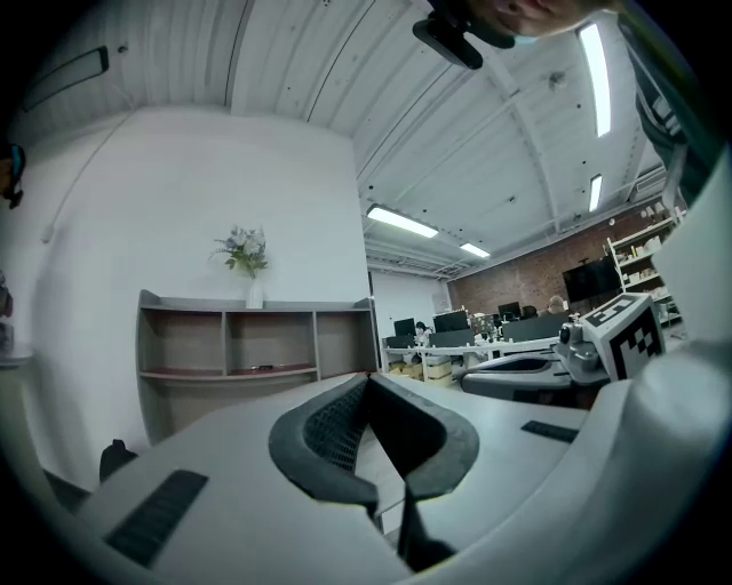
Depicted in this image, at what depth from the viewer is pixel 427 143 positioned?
6.296 ft

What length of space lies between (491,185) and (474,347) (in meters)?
3.13

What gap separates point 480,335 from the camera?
9.318ft

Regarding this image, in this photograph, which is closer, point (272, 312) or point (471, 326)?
point (272, 312)

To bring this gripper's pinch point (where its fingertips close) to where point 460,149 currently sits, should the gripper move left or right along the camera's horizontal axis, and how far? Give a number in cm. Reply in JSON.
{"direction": "right", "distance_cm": 137.4}

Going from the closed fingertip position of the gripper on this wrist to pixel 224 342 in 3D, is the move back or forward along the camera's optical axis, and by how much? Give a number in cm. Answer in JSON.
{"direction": "forward", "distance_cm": 43.9}

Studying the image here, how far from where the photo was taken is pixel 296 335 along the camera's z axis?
2.766ft

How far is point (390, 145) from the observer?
6.446ft

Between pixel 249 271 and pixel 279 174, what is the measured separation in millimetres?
834

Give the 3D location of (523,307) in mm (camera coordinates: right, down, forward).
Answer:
(3366, 364, 3000)

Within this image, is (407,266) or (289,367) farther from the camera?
(407,266)

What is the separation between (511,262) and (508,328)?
4358 millimetres

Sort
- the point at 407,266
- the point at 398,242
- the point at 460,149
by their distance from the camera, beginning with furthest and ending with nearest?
the point at 407,266 > the point at 398,242 > the point at 460,149

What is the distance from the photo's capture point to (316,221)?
43.35 inches

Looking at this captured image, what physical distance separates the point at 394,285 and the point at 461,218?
2.90 m

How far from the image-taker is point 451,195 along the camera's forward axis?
2.96 m

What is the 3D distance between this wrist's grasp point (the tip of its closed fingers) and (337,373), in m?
0.90

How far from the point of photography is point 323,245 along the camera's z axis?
1076 millimetres

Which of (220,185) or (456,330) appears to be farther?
(456,330)

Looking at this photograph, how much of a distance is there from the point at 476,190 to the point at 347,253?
328.0 cm

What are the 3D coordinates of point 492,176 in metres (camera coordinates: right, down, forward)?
(2.274, -2.105, 2.410)

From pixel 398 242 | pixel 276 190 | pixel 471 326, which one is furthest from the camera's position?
pixel 398 242

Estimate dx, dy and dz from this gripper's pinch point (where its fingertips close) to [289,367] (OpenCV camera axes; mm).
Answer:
(-375, 307, 626)

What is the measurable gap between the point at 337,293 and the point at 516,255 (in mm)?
6855

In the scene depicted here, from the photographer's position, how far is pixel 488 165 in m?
2.19

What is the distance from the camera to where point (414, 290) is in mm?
6053

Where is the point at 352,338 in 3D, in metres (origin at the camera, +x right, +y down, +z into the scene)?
(-0.089, 0.283, 1.002)
